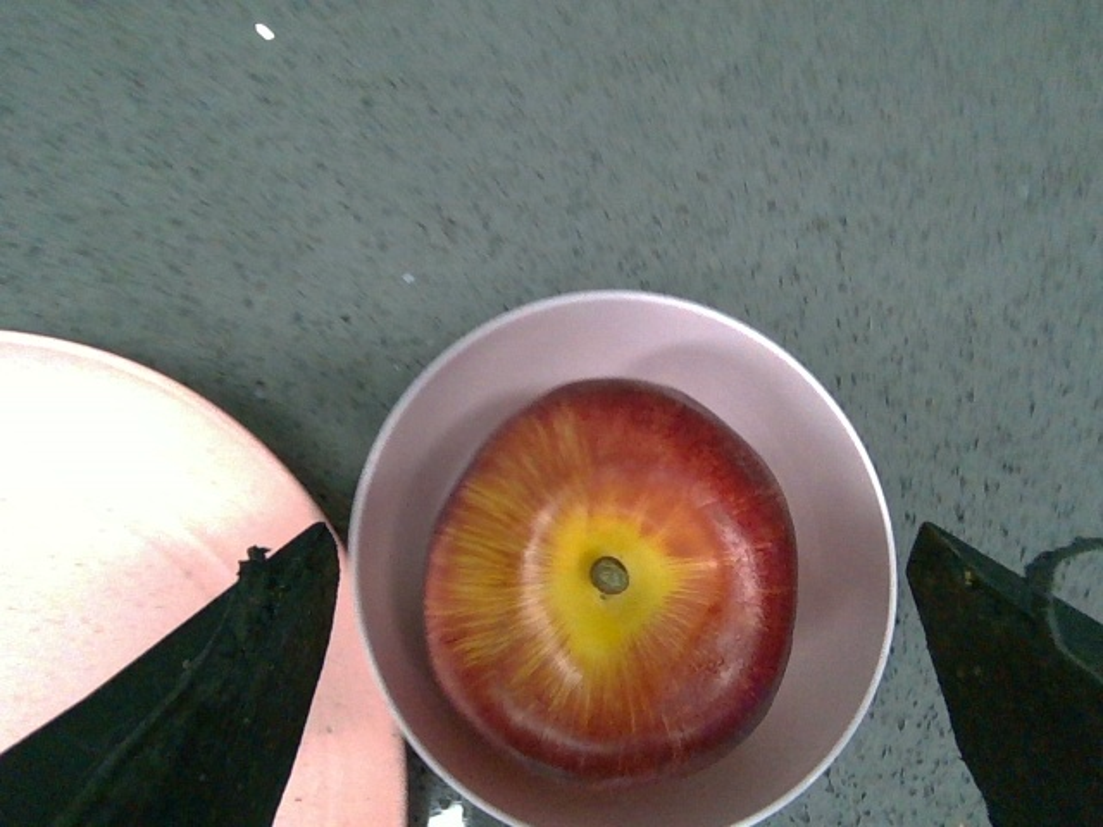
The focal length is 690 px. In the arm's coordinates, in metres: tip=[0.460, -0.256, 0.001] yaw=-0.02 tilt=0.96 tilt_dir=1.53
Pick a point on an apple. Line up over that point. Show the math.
Apple: pixel (609, 578)
Spot straight below the gripper: (602, 579)
Gap right in the picture ≈ 0.001 m
Gap up in the picture ≈ 0.000 m
Picture right, in the arm's axes = (cos(yaw), sin(yaw)) = (cos(-0.02), sin(-0.02)) = (1.000, -0.020)
Picture up, in the arm's axes = (-sin(yaw), cos(yaw)) = (0.020, 1.000)
Move = gap right · picture right + gap up · picture up = 0.001 · (1.000, -0.020) + 0.000 · (0.020, 1.000) = (0.001, 0.000) m
New position = tip + move = (0.460, -0.256) + (0.001, 0.000) = (0.461, -0.256) m
Length of the move = √(0.001² + 0.000²) = 0.001 m
Lined up before moving (within 0.02 m)? 0.001 < 0.02, so yes
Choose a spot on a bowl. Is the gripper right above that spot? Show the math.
Bowl: pixel (810, 466)
Spot straight below the gripper: (602, 579)
Gap right in the picture ≈ 0.053 m
Gap up in the picture ≈ 0.033 m
Picture right, in the arm's axes = (cos(yaw), sin(yaw)) = (cos(-0.02), sin(-0.02)) = (1.000, -0.020)
Picture up, in the arm's axes = (-sin(yaw), cos(yaw)) = (0.020, 1.000)
Move = gap right · picture right + gap up · picture up = 0.053 · (1.000, -0.020) + 0.033 · (0.020, 1.000) = (0.054, 0.032) m
New position = tip + move = (0.460, -0.256) + (0.054, 0.032) = (0.514, -0.224) m
Length of the move = √(0.054² + 0.032²) = 0.063 m
Lined up (within 0.02 m)? 0.063 ≥ 0.02, so no
